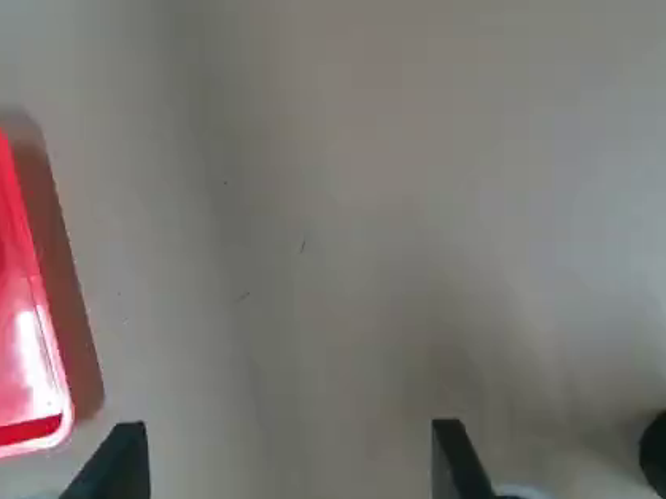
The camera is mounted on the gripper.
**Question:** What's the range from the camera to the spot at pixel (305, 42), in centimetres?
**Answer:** It's 58.6 cm away.

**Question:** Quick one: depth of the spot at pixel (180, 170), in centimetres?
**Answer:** 60.5 cm or so.

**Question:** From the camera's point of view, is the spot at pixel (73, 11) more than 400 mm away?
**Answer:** yes

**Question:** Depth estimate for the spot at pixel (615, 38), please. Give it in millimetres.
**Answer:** 569 mm.

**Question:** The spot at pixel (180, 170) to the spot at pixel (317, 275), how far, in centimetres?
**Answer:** ~17.0 cm

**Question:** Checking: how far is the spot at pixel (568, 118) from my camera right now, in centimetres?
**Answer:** Around 57.9 cm.

